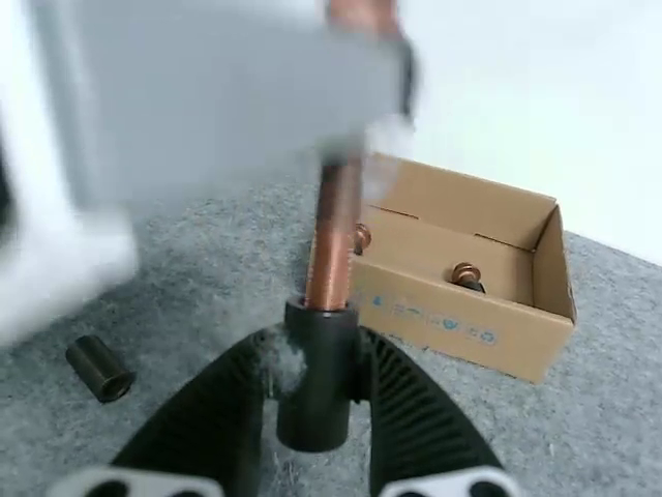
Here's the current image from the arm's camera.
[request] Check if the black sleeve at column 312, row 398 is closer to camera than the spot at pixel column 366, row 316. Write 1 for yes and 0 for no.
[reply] 1
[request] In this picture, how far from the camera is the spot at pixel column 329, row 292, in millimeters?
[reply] Looking through the camera, the spot at pixel column 329, row 292 is about 109 millimeters away.
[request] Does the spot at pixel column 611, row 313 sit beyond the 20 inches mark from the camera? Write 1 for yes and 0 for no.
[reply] 0
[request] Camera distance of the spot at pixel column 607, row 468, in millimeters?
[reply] Seen from the camera, the spot at pixel column 607, row 468 lies at a depth of 240 millimeters.
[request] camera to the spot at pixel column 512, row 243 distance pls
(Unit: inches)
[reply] The spot at pixel column 512, row 243 is at a depth of 15.2 inches.
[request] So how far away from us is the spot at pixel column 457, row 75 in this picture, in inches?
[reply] The spot at pixel column 457, row 75 sits 16.6 inches from the camera.
